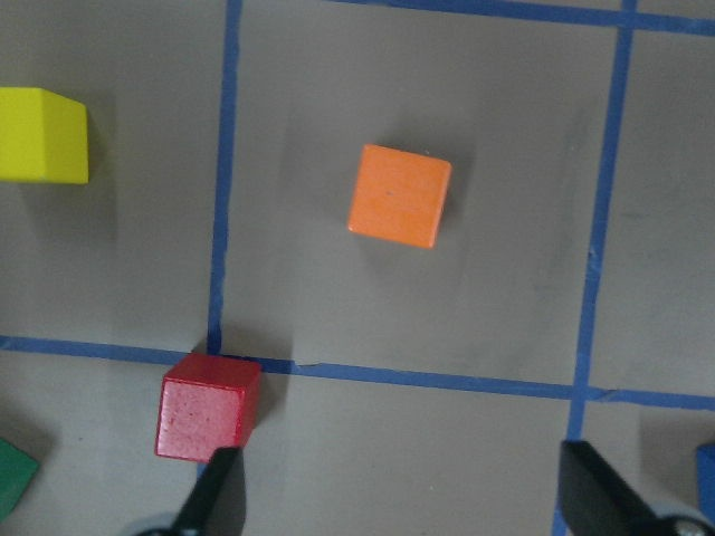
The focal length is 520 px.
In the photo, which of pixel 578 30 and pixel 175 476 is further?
pixel 175 476

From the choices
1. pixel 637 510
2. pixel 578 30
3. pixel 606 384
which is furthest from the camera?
pixel 606 384

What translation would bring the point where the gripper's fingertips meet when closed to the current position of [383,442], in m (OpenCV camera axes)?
(0.004, 0.061, 0.192)

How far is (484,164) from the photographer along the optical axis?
0.330 metres

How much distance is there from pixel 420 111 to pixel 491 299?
12.9cm

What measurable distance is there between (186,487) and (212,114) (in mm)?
251

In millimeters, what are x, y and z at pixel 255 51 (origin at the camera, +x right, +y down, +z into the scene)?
(-65, -135, 323)

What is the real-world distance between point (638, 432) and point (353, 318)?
0.207 metres

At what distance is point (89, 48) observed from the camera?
0.323m

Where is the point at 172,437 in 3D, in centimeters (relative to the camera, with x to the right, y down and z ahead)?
(-10.8, 9.8, 30.0)

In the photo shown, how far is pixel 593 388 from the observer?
0.346m

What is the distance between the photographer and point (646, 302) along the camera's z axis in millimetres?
340

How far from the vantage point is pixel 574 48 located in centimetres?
32.2

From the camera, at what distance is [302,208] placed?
0.334m

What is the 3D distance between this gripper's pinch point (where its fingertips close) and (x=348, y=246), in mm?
192

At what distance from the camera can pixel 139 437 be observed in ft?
1.158

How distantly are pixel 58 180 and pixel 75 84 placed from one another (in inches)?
2.80

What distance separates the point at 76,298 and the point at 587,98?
35.3 cm

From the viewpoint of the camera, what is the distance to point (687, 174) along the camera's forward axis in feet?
1.082

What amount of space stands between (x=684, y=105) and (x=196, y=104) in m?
0.307

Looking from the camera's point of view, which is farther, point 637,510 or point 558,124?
point 558,124

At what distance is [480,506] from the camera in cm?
35.6

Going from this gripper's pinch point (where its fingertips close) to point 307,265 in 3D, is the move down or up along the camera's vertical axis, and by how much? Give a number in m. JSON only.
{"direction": "up", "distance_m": 0.059}

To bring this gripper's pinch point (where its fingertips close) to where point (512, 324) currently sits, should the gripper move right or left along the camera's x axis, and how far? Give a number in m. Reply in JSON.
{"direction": "right", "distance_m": 0.088}

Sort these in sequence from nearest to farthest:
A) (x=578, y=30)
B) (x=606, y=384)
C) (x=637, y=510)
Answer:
(x=637, y=510), (x=578, y=30), (x=606, y=384)

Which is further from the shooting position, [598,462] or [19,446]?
[19,446]

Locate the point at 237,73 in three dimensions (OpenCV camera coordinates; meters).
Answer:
(-0.077, -0.122, 0.325)
